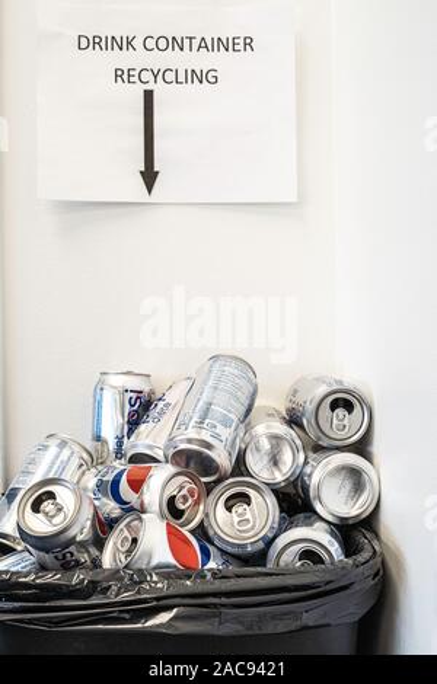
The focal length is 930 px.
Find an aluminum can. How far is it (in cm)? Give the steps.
Position in the image: (159, 546)
Edge pixels: (108, 539), (239, 562)
Size in the image = √((239 - 108)² + (562 - 539)²) = 133 px
True size ≈ 11.6 cm
Depth = focal length · true size / size in the image = 930 · 11.6 / 133 = 81.1 cm
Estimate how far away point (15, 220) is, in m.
1.05
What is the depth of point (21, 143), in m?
1.05
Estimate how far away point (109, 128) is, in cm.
103.9
